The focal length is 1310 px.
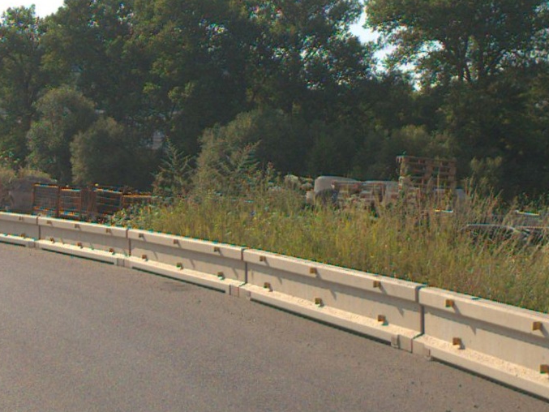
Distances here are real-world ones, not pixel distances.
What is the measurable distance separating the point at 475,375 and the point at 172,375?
2133 mm

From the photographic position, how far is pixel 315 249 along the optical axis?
1403cm

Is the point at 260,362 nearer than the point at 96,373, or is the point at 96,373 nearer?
the point at 96,373

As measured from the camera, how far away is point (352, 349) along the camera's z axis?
1058 centimetres

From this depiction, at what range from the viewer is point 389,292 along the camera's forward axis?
11149 mm

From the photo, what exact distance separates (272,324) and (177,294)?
8.17 feet

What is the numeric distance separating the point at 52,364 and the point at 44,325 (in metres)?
2.23

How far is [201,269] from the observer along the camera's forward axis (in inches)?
616

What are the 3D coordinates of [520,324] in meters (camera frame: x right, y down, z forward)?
(1.63, 0.75, 9.00)

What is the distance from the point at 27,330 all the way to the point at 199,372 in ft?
8.47

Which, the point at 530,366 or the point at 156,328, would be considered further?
the point at 156,328

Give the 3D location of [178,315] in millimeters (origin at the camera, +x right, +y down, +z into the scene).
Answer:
(-923, 1005, 12617)

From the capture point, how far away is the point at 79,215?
22.0m

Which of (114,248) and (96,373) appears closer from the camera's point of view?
(96,373)

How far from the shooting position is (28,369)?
9.41 metres

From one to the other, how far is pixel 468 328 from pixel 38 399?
334 cm

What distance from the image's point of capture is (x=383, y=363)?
9886mm

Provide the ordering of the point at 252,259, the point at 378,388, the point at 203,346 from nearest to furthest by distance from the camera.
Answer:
the point at 378,388 → the point at 203,346 → the point at 252,259

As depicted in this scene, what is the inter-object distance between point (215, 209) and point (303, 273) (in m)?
4.86

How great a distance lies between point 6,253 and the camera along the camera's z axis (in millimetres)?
20062

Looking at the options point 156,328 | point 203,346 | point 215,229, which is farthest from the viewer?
point 215,229

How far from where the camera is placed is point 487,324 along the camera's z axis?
9.54 m

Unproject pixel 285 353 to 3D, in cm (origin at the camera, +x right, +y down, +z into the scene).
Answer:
(8, 109, 1032)
